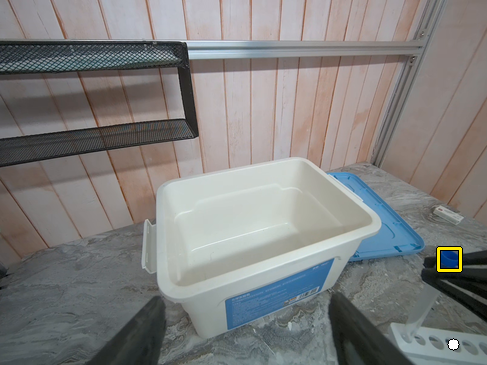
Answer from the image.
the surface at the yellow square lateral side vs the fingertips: right
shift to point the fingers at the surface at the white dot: 306 mm right and 237 mm down
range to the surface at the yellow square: 222 mm
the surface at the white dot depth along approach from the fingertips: 106 mm
